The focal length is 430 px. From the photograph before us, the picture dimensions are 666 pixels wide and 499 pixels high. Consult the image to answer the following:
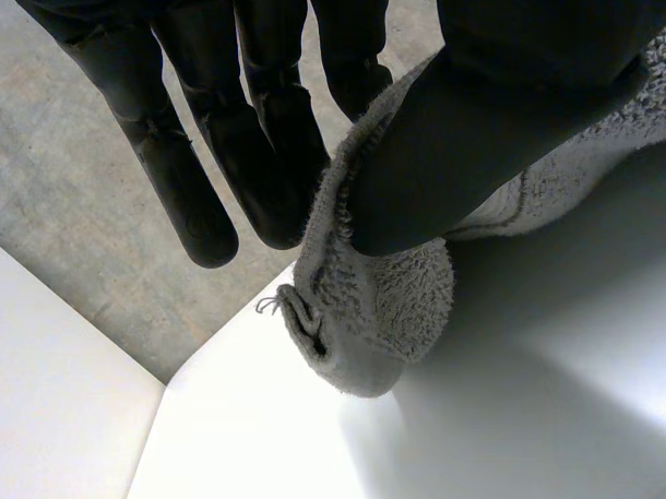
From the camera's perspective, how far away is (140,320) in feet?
2.00

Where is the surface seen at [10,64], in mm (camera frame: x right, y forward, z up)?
(-396, 524, 227)

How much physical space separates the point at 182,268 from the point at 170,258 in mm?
21

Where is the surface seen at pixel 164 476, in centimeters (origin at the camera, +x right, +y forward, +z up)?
(-15.0, 37.7, -20.3)

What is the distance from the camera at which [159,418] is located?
20.10 inches

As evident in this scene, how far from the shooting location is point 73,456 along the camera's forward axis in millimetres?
390

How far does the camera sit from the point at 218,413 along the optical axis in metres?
0.41

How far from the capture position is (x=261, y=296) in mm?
616

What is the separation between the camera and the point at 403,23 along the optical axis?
0.61 m

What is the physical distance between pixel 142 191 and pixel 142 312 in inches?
6.77

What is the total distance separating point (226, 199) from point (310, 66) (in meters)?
0.22

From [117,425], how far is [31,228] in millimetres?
290

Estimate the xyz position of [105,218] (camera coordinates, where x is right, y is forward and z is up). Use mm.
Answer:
(-308, 576, 41)

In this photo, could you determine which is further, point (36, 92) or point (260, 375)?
point (36, 92)

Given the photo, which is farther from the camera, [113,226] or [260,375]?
[113,226]

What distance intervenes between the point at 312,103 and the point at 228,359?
364mm

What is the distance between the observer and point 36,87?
1.750 ft

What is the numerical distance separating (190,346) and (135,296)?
10.6 cm

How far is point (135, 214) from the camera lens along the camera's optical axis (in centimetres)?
58.3

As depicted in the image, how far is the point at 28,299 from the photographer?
525 millimetres

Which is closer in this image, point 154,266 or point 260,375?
point 260,375
